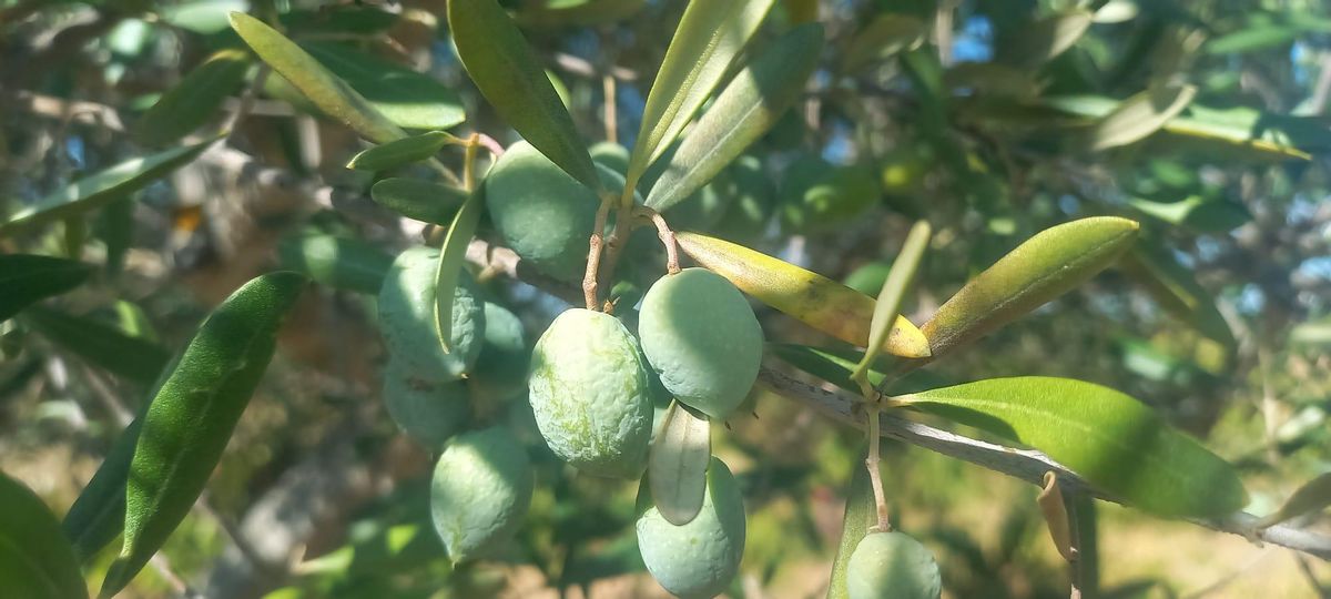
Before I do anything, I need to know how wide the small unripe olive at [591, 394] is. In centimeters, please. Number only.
1.7
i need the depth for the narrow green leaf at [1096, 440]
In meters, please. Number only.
0.164
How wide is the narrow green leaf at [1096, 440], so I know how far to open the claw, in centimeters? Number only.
1.3
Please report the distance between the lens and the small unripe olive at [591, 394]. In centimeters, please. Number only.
16.2
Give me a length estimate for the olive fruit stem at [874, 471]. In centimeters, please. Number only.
1.9
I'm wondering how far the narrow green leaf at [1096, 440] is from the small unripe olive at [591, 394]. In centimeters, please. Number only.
7.1
